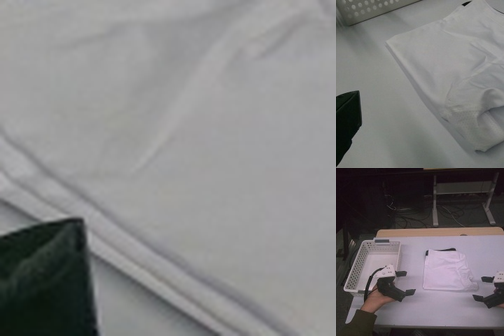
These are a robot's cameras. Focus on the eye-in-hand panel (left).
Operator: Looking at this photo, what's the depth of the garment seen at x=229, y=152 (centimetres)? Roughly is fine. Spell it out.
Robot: Twenty-eight centimetres.
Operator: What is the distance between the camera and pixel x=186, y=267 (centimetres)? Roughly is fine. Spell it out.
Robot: Twenty-five centimetres.
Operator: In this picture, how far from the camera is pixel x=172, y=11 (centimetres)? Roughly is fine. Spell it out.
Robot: Thirty-five centimetres.
